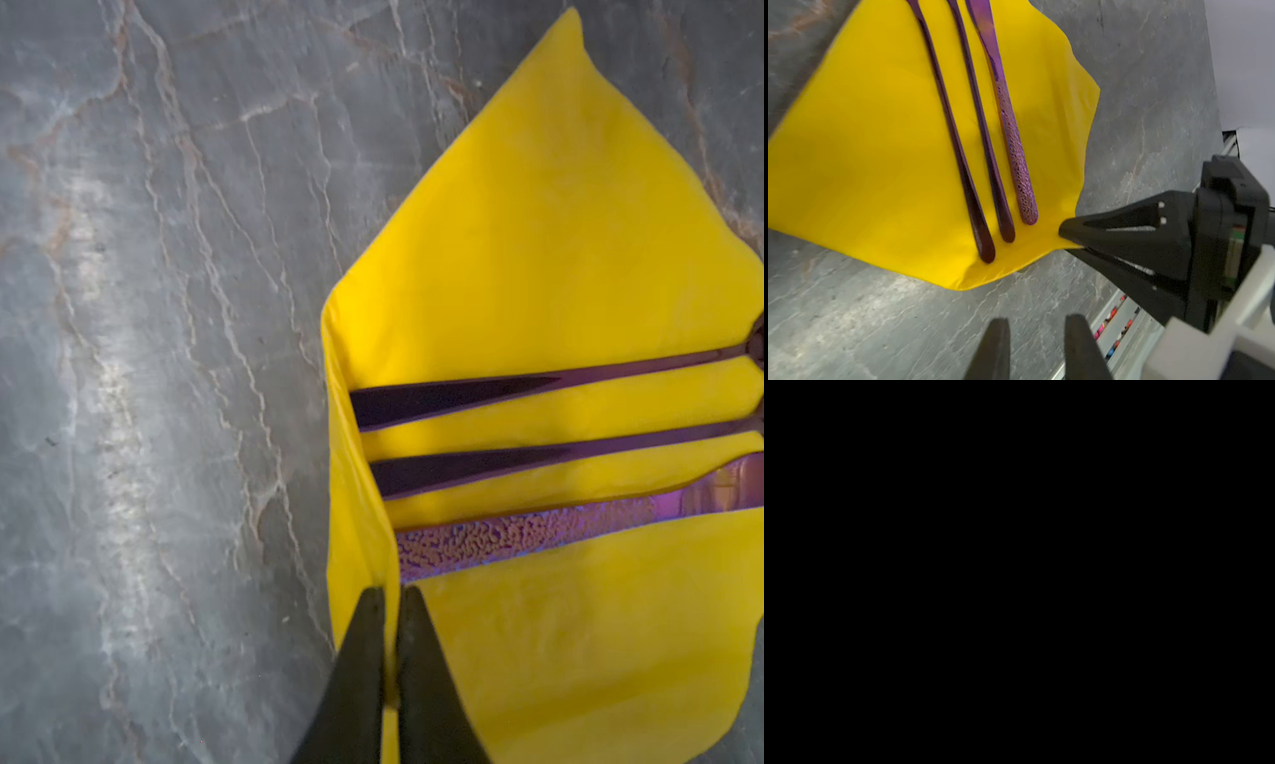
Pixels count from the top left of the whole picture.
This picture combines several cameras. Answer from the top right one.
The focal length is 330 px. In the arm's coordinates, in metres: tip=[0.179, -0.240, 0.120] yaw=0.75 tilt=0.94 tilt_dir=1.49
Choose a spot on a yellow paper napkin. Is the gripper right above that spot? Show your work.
Yellow paper napkin: at (873, 148)
Going straight down, the gripper lands at: (880, 275)
Error right in the image: about -0.009 m
Error up in the image: about 0.061 m
Image right, in the arm's axes = (cos(yaw), sin(yaw)) = (cos(0.75), sin(0.75)) = (0.732, 0.682)
Image up, in the arm's axes = (-sin(yaw), cos(yaw)) = (-0.682, 0.732)
Move = error right * image right + error up * image up = -0.009 * (0.732, 0.682) + 0.061 * (-0.682, 0.732) = (-0.048, 0.039) m
Goal = tip + move = (0.179, -0.240) + (-0.048, 0.039) = (0.131, -0.201) m
Length of the move = sqrt((-0.048)^2 + 0.039^2) = 0.062 m
Lined up (within 0.02 m)? 0.062 >= 0.02, so no
